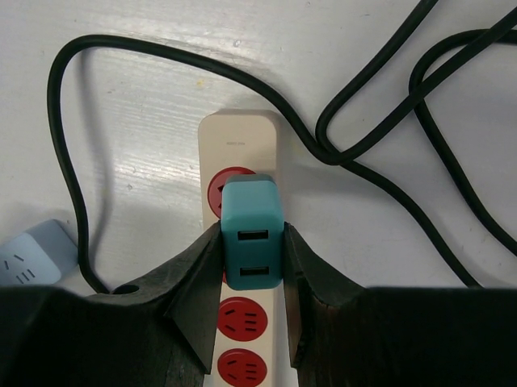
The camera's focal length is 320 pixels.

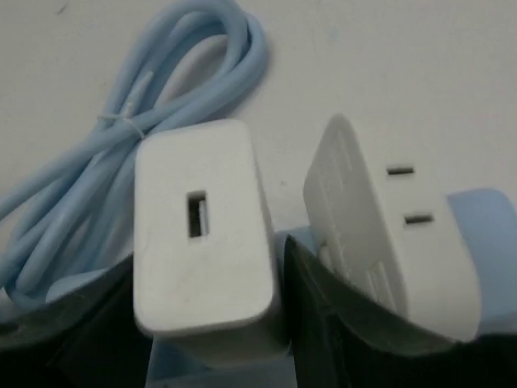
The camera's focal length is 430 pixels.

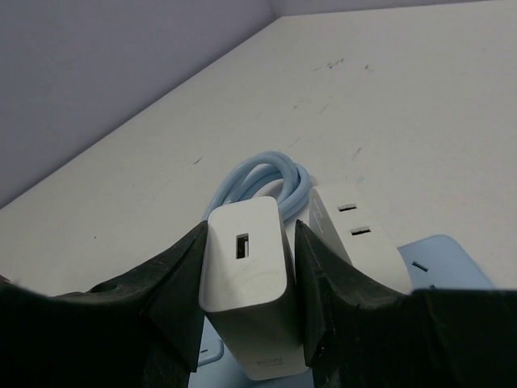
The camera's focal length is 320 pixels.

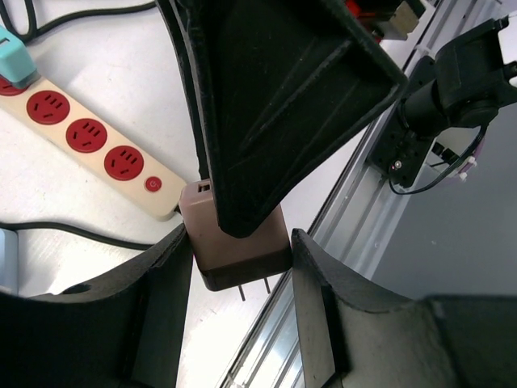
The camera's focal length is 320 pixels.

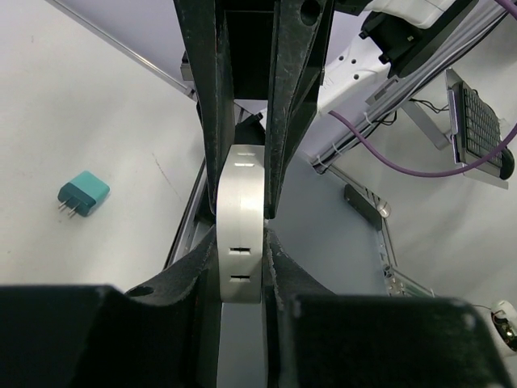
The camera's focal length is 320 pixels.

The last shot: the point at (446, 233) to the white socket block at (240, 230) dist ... 1.278 metres
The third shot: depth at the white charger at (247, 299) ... 0.108 metres
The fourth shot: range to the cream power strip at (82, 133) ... 0.307 metres
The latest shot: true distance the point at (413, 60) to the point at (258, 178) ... 0.411 metres
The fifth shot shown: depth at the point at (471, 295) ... 1.406 metres
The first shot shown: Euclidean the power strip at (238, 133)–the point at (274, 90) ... 0.039 metres
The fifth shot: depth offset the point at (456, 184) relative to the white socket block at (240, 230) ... 0.908 metres
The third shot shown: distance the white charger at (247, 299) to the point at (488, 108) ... 0.273 metres
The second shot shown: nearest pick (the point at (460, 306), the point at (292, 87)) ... The point at (460, 306)
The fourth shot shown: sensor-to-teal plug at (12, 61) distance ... 0.270 metres
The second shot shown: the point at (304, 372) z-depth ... 0.106 metres
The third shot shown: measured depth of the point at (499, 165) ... 0.223 metres
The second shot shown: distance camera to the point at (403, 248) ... 0.086 metres
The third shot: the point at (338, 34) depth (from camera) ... 0.491 metres
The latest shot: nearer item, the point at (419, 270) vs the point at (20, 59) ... The point at (20, 59)
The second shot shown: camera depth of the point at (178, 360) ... 0.142 metres
